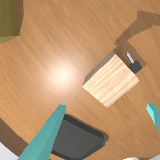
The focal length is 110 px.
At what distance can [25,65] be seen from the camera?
23.5 cm

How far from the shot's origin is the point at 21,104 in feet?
0.947

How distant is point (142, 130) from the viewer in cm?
25.2

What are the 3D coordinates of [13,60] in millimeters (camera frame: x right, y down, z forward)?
(-173, -48, 238)

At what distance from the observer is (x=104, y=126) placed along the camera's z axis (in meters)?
0.263

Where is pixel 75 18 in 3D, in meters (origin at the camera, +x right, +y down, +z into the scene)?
(-0.013, -0.115, 0.179)

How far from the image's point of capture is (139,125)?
9.64 inches

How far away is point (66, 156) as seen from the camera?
1.166 feet

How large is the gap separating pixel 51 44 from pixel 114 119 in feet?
0.749

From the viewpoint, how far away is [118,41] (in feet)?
0.593

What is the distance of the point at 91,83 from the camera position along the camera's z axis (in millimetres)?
171

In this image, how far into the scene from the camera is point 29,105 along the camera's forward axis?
281 mm

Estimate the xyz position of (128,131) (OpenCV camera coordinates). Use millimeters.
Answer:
(135, 151, 259)

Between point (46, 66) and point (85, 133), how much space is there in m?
0.208
